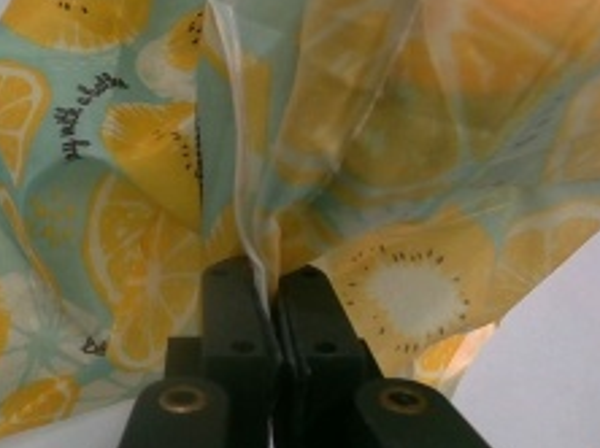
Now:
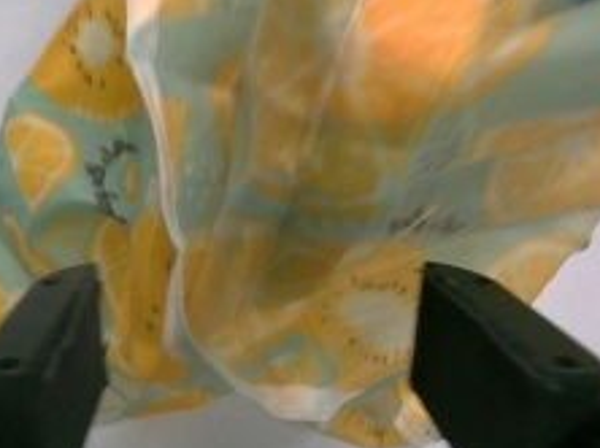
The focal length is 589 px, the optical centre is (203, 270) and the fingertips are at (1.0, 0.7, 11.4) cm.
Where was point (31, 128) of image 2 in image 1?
out of view
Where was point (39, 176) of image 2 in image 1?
[11, 138]
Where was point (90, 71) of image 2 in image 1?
out of view
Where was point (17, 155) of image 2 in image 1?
out of view
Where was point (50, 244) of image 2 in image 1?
[42, 219]
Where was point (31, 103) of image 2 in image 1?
[2, 50]
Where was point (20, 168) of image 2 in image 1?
out of view
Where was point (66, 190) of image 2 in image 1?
[38, 148]
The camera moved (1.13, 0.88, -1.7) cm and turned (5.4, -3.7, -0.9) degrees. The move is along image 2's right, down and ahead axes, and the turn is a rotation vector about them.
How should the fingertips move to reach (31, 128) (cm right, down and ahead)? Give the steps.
Same point in image 1: out of view, so can't triangulate
Estimated depth ≈ 16.4 cm
Right of the camera = (x - centre x) * depth / focal length = (31 - 203) * 16.4 / 589 = -4.8 cm
Down from the camera = (y - centre y) * depth / focal length = (128 - 270) * 16.4 / 589 = -4.0 cm
Offset = (right, down, depth) - fingertips = (-4.8, -4.0, 16.4) - (1.0, 0.7, 11.4) = (-5.8, -4.7, 5.0) cm
Between the fingers? no
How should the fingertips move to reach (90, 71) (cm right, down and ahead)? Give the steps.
Same point in image 1: out of view, so can't triangulate
Estimated depth ≈ 16.8 cm
Right of the camera = (x - centre x) * depth / focal length = (90 - 203) * 16.8 / 589 = -3.2 cm
Down from the camera = (y - centre y) * depth / focal length = (71 - 270) * 16.8 / 589 = -5.7 cm
Offset = (right, down, depth) - fingertips = (-3.2, -5.7, 16.8) - (1.0, 0.7, 11.4) = (-4.2, -6.4, 5.4) cm
Between the fingers? no
